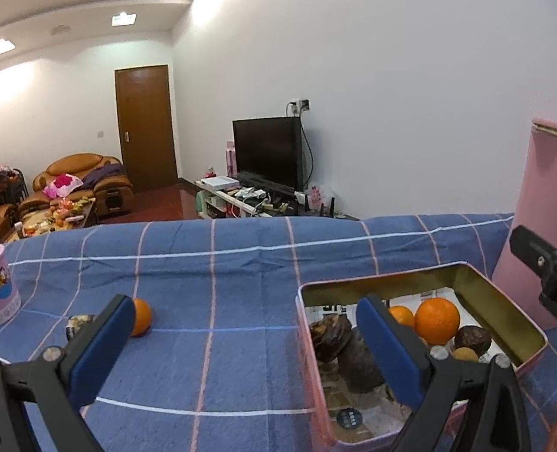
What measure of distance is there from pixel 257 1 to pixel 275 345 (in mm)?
2350

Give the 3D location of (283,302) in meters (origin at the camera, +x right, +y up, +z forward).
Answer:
(0.007, -0.078, 0.264)

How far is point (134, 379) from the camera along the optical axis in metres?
0.168

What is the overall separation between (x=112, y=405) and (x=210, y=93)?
305.2 cm

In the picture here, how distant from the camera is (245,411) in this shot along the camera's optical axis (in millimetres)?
155

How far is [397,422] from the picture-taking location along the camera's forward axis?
136 mm

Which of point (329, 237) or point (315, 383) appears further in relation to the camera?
point (329, 237)

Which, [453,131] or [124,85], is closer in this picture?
[453,131]

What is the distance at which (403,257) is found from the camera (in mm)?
287

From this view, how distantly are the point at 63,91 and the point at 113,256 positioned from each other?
4.368 metres

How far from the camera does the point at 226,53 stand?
2178 mm

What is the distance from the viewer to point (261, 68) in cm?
181.3

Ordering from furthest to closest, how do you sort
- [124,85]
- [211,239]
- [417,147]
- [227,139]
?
1. [124,85]
2. [227,139]
3. [417,147]
4. [211,239]

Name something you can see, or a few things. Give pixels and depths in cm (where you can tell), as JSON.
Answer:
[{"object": "small dark fruit", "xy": [79, 325]}, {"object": "blue checked cloth", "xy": [209, 272], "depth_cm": 27.7}]

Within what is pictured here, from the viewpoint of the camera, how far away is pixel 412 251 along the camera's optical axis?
29.1 centimetres

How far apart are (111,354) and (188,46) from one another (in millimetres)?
3948

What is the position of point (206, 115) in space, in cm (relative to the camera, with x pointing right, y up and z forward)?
(-82.4, 131.1, 287.1)

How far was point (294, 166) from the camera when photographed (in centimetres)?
157.0
